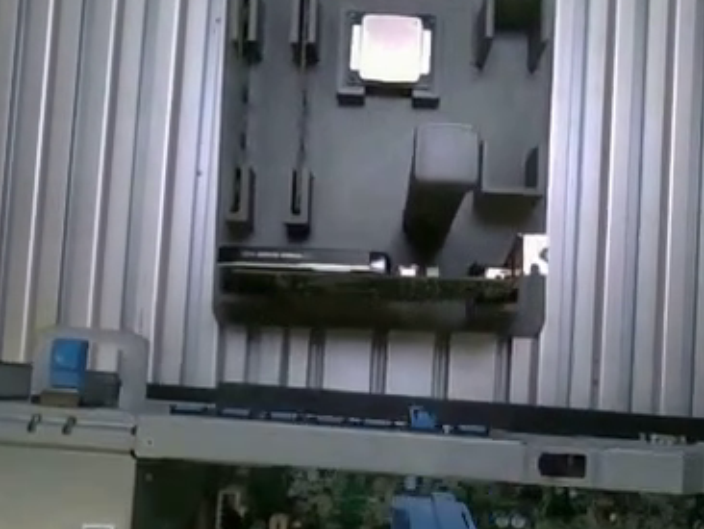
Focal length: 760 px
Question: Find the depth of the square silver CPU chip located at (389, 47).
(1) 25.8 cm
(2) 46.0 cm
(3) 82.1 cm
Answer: (2) 46.0 cm

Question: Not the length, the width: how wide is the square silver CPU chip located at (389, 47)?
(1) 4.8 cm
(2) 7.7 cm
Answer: (1) 4.8 cm

